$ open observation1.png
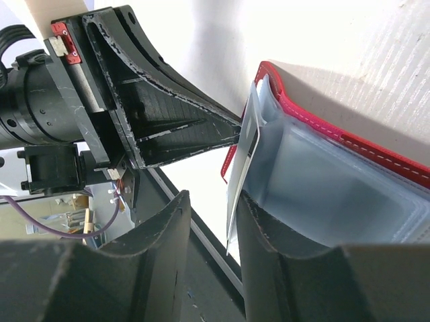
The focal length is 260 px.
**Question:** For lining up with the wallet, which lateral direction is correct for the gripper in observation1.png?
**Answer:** right

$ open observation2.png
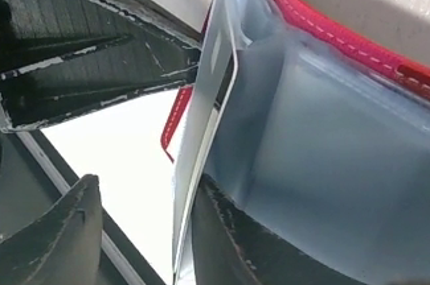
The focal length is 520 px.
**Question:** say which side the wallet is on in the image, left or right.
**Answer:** right

